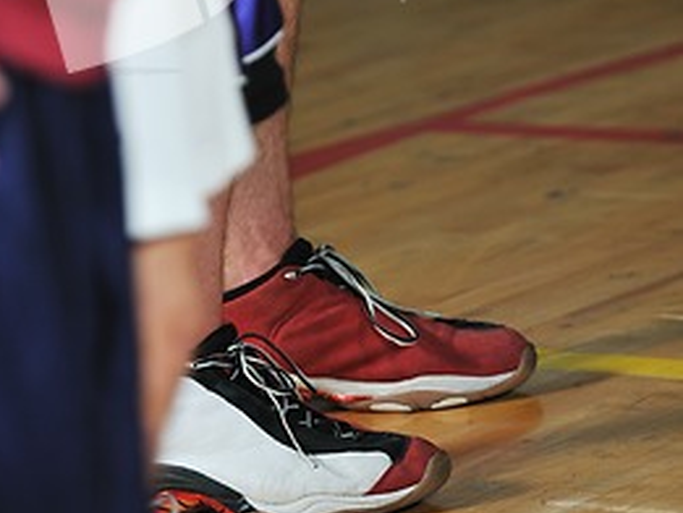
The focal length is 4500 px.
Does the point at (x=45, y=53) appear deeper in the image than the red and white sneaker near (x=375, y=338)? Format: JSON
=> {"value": false}
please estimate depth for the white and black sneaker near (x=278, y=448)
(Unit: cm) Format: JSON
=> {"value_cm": 425.2}
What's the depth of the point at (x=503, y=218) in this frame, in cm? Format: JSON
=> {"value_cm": 514.1}
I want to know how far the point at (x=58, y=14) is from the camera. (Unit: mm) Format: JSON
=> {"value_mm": 2957}
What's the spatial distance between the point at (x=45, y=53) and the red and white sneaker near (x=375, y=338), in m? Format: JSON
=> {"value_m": 1.675}
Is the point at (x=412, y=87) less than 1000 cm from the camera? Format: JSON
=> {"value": true}
